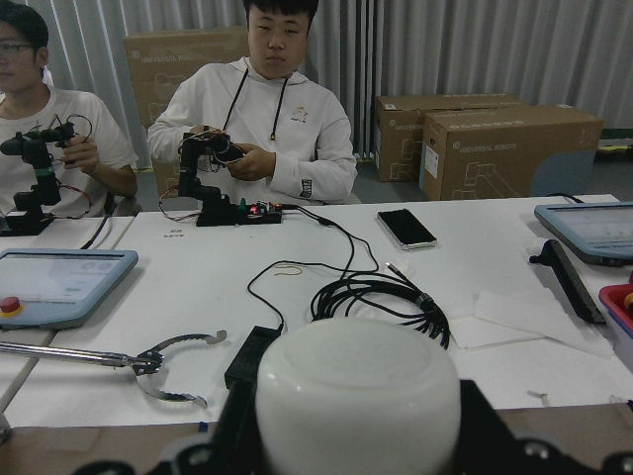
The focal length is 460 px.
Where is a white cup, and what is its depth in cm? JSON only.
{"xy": [357, 398], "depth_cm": 11.2}
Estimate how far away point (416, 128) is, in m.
2.881
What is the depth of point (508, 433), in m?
0.120
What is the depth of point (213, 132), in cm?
110.5
